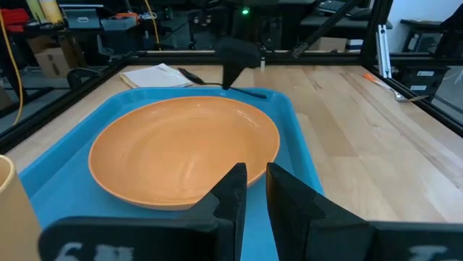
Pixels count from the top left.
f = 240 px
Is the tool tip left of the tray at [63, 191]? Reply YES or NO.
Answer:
NO
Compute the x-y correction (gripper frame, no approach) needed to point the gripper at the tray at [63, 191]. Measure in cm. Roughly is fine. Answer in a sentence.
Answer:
To line the gripper up with the tray at [63, 191] in its own frame, it should move 22 centimeters left and 11 centimeters down.
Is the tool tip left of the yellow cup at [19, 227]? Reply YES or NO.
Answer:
NO
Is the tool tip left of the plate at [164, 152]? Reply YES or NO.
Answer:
NO
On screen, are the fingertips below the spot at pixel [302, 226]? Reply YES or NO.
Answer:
NO.
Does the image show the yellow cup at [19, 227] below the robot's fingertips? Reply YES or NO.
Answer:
YES.
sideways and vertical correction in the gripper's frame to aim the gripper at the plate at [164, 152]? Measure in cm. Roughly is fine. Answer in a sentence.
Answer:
The in-plane displacement from the gripper axis to the plate at [164, 152] amounts to 11 centimeters left and 9 centimeters down.
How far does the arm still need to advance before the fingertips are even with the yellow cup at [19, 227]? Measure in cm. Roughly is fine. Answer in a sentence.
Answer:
Projected onto the approach axis, the distance from the fingertips to the yellow cup at [19, 227] comes to 3 centimeters.
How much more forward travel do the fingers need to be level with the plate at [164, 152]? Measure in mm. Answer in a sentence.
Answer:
In the pointing direction, the distance still to close between the jaws and the plate at [164, 152] is 219 millimeters.
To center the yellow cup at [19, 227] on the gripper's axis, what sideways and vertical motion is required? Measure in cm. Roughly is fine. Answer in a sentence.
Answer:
The alignment correction needed for the yellow cup at [19, 227] in the gripper's frame is 16 centimeters left and 6 centimeters down.
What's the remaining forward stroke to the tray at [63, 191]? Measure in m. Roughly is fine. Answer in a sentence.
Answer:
The fingertips would draw level with the tray at [63, 191] after a forward move of 0.15 meters.
